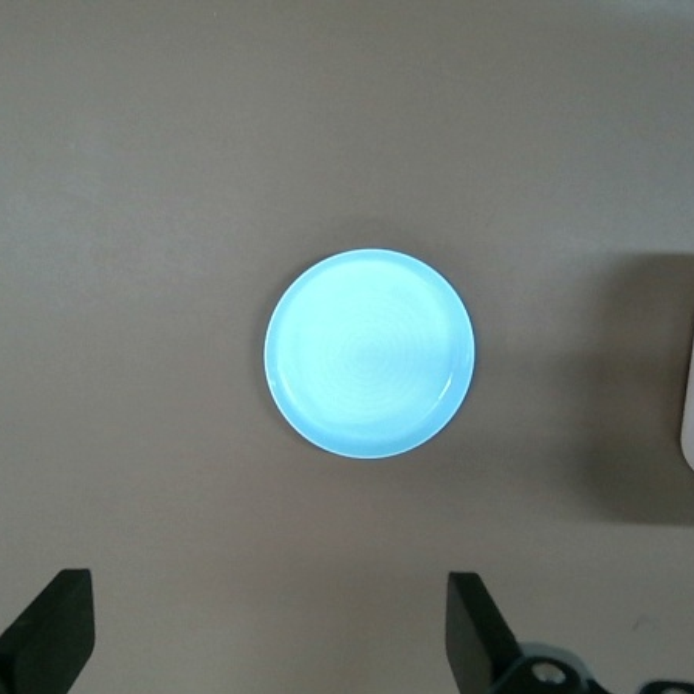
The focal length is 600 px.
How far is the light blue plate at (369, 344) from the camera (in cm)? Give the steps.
Real span ≈ 18.6 cm
Edge pixels: (369, 248), (369, 457)
Span in the image = 457 - 248 = 209 px
Distance = focal length * real span / span in the image = 600 * 18.6 / 209 = 53.4 cm
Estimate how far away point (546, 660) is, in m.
0.110
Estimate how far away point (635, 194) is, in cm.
53.4
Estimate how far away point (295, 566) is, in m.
0.575
